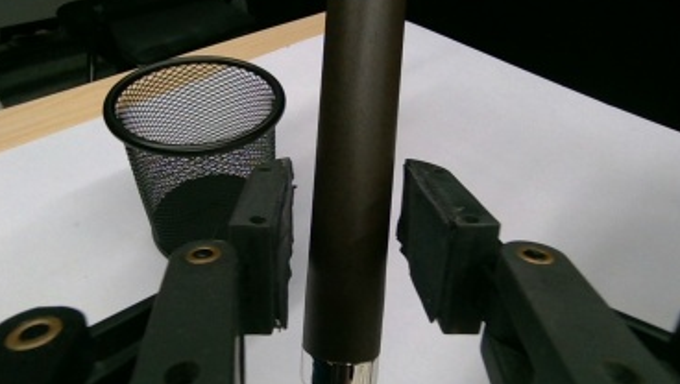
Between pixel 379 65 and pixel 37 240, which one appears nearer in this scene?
pixel 379 65

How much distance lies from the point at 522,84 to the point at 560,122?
0.242 ft

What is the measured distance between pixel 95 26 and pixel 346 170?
97.9 cm

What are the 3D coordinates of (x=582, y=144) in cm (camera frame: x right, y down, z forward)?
(22.8, -4.4, 38.6)

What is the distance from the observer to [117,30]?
90.8 cm

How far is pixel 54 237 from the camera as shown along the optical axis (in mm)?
249

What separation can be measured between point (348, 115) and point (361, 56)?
1.4 centimetres

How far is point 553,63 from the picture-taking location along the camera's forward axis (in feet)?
2.144

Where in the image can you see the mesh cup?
(193, 111)

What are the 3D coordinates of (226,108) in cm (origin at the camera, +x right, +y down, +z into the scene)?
(-7.1, -5.2, 24.8)

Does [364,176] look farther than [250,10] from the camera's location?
No

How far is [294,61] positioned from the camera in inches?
17.47

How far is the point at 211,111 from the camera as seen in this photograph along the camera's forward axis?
9.86 inches

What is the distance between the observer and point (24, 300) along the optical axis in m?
0.216

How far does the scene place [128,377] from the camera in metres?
0.064

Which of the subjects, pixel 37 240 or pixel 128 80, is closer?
pixel 128 80

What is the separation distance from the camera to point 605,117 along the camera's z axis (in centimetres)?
42.7

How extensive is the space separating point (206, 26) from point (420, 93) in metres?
0.754
